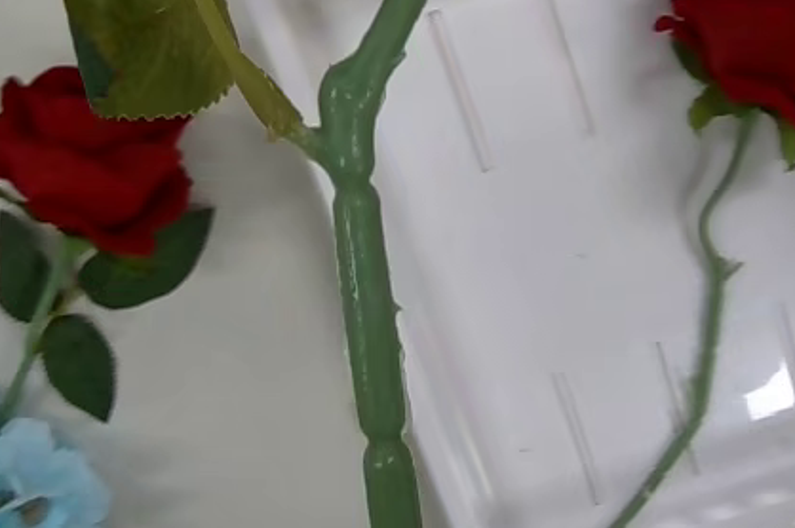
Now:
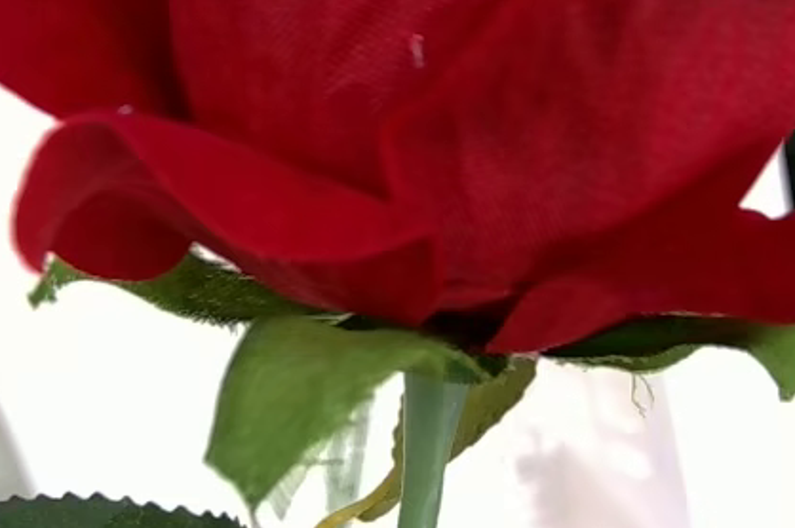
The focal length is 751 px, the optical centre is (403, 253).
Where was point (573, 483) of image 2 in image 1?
out of view
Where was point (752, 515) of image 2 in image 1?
out of view
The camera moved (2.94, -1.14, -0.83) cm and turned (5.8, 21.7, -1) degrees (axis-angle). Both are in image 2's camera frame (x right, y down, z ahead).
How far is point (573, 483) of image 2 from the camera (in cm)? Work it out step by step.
In image 1: out of view, so can't triangulate
Depth ≈ 40.7 cm
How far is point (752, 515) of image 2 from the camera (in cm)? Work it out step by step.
In image 1: out of view, so can't triangulate
Depth ≈ 49.3 cm
